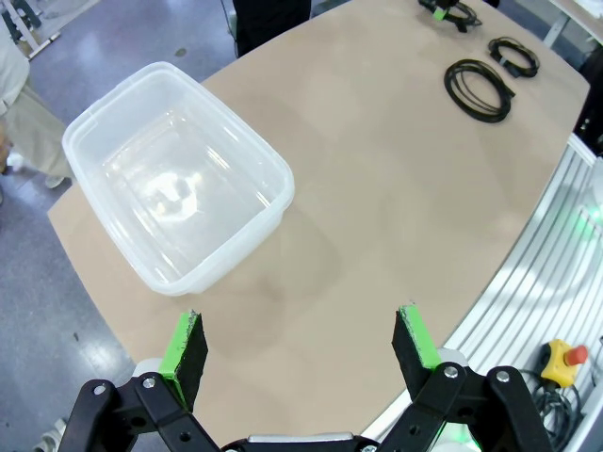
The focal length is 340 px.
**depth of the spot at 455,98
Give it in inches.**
22.5 in

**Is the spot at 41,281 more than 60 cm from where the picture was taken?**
Yes

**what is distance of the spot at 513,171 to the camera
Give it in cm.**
52.4 cm

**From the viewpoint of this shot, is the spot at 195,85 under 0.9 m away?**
Yes

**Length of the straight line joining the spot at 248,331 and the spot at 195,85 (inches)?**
13.7 in

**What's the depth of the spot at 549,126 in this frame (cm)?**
56.8 cm

